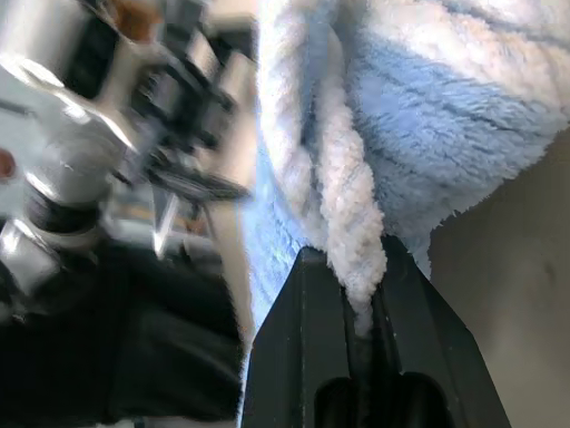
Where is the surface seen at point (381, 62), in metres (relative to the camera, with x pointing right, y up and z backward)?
(0.017, 0.027, -0.077)

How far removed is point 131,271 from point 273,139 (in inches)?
31.82

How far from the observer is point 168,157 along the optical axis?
0.26 meters

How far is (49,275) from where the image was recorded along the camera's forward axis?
1.381 ft

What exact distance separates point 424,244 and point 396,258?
0.03 meters

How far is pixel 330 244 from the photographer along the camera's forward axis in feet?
0.23

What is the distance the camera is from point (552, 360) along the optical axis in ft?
0.30

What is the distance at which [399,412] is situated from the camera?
0.06 m

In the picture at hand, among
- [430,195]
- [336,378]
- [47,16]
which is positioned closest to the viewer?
[336,378]

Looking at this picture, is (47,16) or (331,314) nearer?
(331,314)

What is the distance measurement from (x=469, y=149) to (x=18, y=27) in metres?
0.23

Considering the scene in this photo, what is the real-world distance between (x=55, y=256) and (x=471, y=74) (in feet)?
1.41

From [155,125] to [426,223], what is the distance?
0.671 ft

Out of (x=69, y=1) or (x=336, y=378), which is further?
(x=69, y=1)

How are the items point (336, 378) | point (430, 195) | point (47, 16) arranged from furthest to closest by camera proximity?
point (47, 16)
point (430, 195)
point (336, 378)

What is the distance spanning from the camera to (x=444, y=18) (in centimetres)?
6.8

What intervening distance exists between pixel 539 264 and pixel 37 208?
0.39 metres

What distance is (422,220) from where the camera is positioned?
0.279 ft

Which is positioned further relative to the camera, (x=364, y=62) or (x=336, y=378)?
(x=364, y=62)

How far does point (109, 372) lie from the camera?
31.48 inches

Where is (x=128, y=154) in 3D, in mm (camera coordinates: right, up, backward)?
(-90, 34, -259)

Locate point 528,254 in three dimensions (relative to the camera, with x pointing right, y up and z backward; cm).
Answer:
(5.6, -0.9, -9.8)

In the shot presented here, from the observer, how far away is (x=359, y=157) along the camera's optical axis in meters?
0.07
